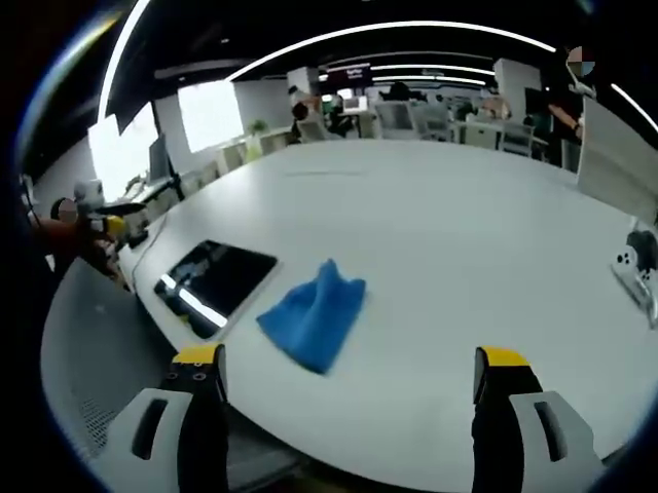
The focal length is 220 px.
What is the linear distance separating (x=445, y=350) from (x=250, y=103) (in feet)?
18.224

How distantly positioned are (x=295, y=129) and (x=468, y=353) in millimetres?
2440

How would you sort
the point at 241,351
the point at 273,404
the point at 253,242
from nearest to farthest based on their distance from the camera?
1. the point at 273,404
2. the point at 241,351
3. the point at 253,242

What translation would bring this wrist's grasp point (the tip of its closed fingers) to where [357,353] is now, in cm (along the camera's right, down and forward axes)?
(0.4, 3.7, 5.2)

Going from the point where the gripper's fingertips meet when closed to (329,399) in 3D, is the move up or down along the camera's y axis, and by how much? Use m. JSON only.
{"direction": "down", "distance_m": 0.065}

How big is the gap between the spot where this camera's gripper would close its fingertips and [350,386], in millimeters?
63

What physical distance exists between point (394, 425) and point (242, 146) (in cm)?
460.8

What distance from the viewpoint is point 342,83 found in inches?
93.85

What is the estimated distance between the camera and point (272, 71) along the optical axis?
3.870m

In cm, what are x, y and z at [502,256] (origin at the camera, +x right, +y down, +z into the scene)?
(22.9, 0.7, 24.4)

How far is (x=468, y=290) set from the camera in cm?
21.4

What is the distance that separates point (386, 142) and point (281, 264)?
2.966 feet

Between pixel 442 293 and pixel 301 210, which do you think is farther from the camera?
pixel 301 210

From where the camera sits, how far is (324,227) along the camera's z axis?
0.359 metres

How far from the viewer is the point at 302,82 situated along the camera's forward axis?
426.7 centimetres

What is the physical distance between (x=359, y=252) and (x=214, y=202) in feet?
1.762

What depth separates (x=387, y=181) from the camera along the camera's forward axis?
0.499m

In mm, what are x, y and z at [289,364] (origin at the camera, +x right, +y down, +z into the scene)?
(-46, 104, 177)

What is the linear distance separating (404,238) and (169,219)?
29.66 inches

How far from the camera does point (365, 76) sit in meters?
2.203

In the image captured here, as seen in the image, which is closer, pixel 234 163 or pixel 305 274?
pixel 305 274

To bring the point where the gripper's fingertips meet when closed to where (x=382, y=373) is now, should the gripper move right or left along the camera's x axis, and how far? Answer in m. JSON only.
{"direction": "right", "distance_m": 0.025}

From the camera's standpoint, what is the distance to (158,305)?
0.253 meters

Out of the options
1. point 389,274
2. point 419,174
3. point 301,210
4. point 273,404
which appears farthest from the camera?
point 419,174

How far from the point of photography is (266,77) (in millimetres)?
3943

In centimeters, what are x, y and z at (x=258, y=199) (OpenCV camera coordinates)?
(-21.0, -13.4, 52.3)

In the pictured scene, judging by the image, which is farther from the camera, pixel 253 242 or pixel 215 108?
pixel 215 108
